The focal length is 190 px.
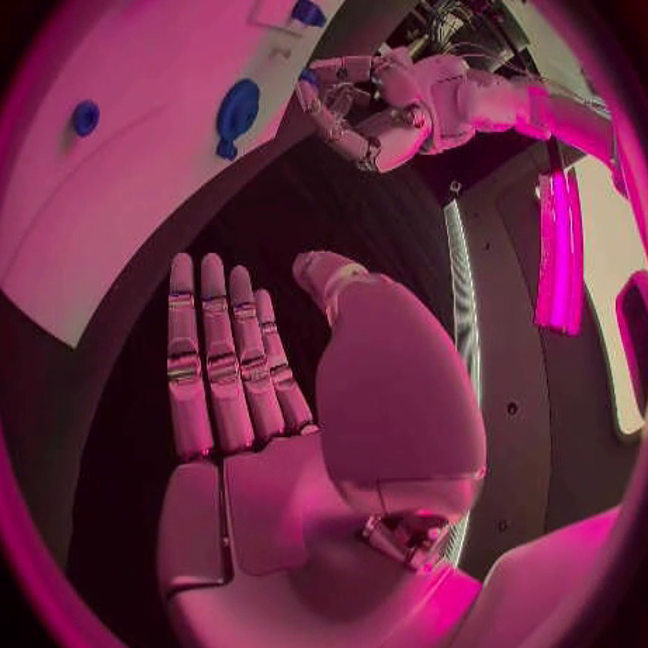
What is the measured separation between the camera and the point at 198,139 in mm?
126

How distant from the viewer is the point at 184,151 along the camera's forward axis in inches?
4.66

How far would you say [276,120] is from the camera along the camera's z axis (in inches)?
9.49

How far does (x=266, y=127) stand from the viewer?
23.0 centimetres

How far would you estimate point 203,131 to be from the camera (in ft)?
0.404

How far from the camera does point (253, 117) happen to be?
0.156m

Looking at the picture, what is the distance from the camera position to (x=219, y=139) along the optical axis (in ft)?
0.506

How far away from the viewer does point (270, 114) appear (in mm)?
212

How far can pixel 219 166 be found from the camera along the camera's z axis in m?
0.190
